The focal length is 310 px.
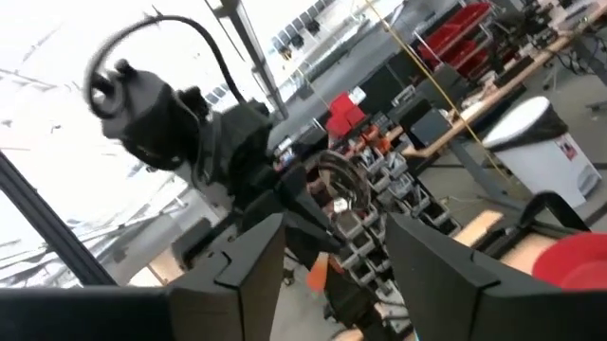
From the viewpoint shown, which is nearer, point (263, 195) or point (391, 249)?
point (391, 249)

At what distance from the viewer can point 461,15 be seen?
4493mm

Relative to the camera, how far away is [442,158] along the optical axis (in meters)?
4.37

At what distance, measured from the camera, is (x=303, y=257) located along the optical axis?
0.27m

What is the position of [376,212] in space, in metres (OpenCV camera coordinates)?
(0.512, 0.290, 2.210)

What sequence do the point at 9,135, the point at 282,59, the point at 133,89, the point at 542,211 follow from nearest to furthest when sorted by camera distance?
the point at 133,89 < the point at 542,211 < the point at 9,135 < the point at 282,59

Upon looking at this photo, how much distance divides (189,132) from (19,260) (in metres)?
4.33

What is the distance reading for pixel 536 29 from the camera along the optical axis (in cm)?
247.7

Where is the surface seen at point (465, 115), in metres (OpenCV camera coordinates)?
(1.137, -0.408, 2.162)

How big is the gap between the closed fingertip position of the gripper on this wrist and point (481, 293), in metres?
0.06

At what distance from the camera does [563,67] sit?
144.43 inches

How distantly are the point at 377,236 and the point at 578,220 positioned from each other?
164.6cm

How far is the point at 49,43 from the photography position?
2.26 metres

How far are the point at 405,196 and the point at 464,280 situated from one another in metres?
2.26

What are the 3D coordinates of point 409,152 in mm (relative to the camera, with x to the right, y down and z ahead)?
(812, -152, 2383)

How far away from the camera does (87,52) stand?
256.1cm

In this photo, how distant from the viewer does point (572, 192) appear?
1804 mm

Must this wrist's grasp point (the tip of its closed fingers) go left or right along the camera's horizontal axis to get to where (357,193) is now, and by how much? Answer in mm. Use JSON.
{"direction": "right", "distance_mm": 46}

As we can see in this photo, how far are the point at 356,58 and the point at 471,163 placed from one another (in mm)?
2834

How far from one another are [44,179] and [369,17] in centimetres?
478.3

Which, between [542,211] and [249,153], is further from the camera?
[542,211]

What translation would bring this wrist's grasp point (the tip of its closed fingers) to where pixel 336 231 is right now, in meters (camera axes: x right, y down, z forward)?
(0.015, 0.030, 0.143)

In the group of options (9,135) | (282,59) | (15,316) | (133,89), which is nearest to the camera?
(15,316)

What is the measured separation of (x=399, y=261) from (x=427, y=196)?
88.58 inches

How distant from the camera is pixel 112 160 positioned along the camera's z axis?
13.194 feet

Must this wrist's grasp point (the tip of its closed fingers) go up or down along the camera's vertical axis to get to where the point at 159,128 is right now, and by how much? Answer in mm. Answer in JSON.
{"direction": "up", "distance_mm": 55}
